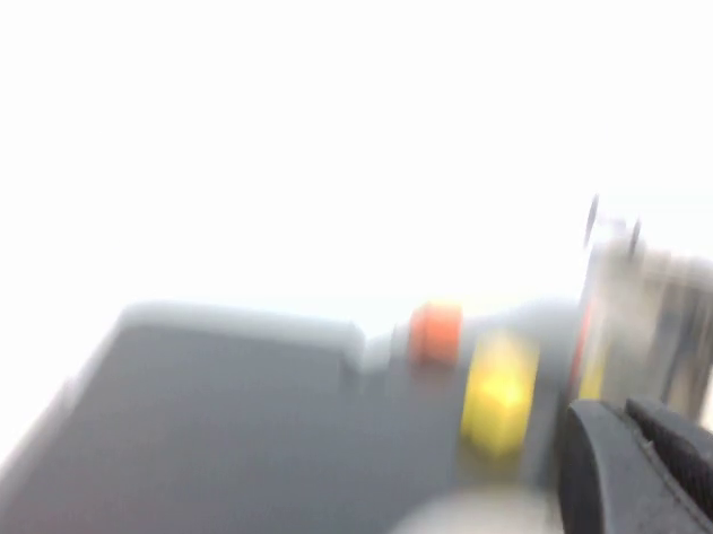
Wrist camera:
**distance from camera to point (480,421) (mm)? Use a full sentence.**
Point (480,421) appears at a camera distance of 505 mm.

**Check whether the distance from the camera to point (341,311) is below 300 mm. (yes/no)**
No.

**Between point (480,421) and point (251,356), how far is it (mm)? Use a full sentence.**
Taking depth into account, point (251,356) and point (480,421) are 186 mm apart.

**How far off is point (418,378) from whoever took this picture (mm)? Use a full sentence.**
The z-distance from the camera to point (418,378) is 561 mm.

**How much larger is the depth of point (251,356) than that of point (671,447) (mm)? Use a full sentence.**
The camera's distance to point (251,356) is greater than its distance to point (671,447) by 453 mm.

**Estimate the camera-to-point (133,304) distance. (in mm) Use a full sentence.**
Measured from the camera, point (133,304) is 622 mm away.

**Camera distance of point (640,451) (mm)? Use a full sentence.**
The distance from the camera to point (640,451) is 91 mm.

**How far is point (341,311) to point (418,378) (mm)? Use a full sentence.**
A straight line from point (341,311) to point (418,378) would be 157 mm long.

